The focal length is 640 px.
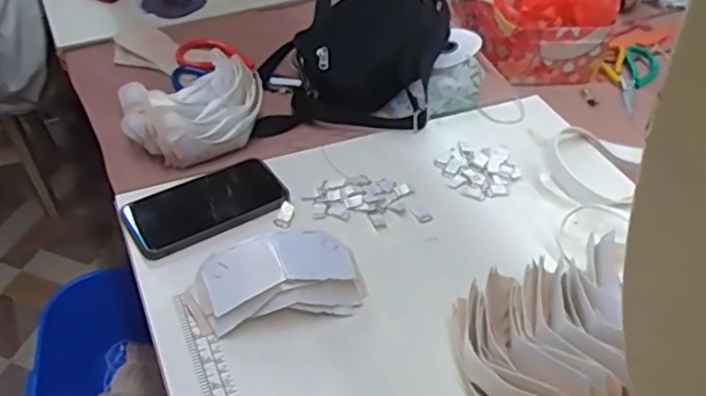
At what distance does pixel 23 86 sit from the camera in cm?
121.3

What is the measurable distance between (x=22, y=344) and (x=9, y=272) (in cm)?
21.4

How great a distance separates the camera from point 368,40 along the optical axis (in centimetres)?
82.5

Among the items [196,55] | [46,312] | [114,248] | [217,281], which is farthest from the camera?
[114,248]

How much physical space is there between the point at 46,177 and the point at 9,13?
65.6 centimetres

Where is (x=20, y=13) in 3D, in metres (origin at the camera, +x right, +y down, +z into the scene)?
(-0.593, -0.330, 1.145)

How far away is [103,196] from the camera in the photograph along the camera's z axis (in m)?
1.660

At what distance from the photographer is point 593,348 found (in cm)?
48.2

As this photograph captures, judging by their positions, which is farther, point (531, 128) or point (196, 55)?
point (196, 55)

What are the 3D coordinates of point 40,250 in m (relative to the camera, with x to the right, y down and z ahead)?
(-0.727, 0.121, 1.492)

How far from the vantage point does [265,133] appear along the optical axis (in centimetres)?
78.2

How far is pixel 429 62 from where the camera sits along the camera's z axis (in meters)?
0.850

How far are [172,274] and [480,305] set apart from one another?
28.0 centimetres

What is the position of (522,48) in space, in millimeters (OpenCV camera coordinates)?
(252, -223, 955)

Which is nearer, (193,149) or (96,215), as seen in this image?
(193,149)

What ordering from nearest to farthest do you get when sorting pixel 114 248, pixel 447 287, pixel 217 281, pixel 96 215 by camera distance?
pixel 217 281, pixel 447 287, pixel 114 248, pixel 96 215

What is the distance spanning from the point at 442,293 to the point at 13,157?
120.8cm

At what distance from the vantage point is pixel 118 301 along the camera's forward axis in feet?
4.262

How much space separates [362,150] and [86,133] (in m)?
1.209

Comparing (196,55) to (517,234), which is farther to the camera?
(196,55)

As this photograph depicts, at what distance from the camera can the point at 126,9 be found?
92.2 cm

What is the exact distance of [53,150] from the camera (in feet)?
5.583

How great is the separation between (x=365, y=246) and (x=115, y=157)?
1.096 ft
